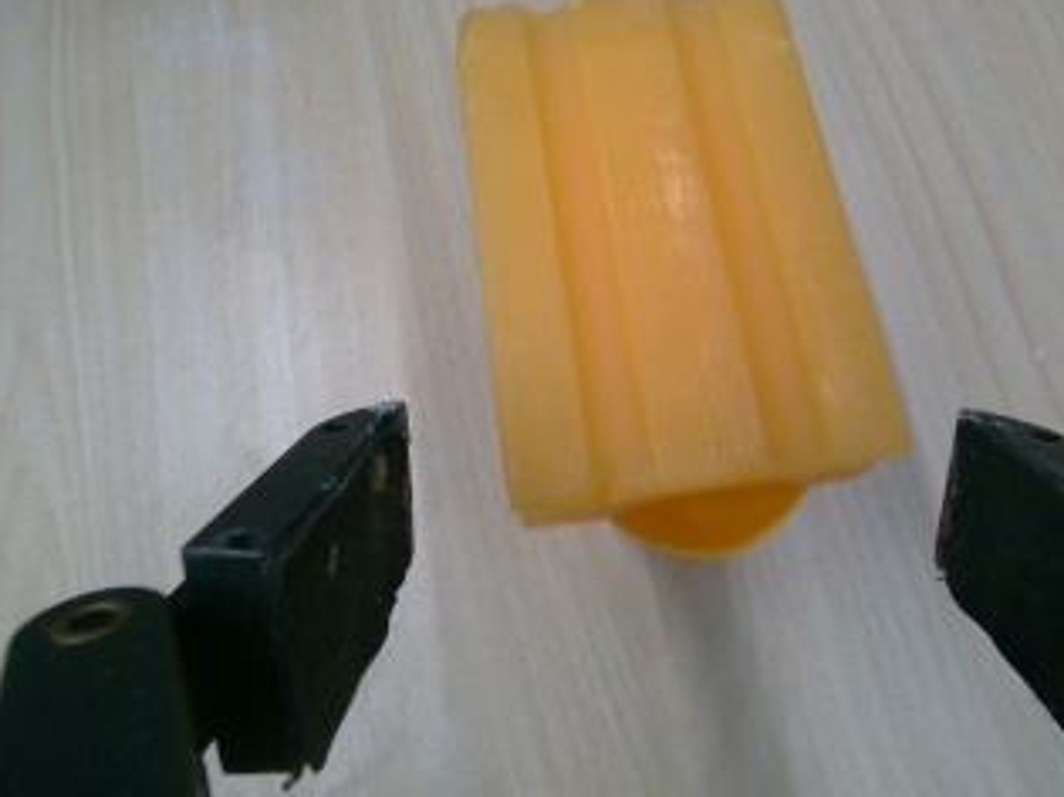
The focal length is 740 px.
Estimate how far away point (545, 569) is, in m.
0.203
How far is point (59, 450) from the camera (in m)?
0.214
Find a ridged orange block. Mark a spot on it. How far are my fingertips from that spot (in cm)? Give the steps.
Where the fingertips would meet: pixel (661, 434), depth ≈ 11.2 cm
Ridged orange block: pixel (697, 393), depth ≈ 12.9 cm
Forward = object depth - fingertip depth = 12.9 - 11.2 = 1.7 cm
Right of the fingertips ≈ 0.8 cm
Down from the fingertips ≈ -0.6 cm
Distance = sqrt(forward^2 + right^2 + down^2) = sqrt(1.7^2 + 0.8^2 + (-0.6)^2) = 2.0 cm
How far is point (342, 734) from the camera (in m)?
0.190
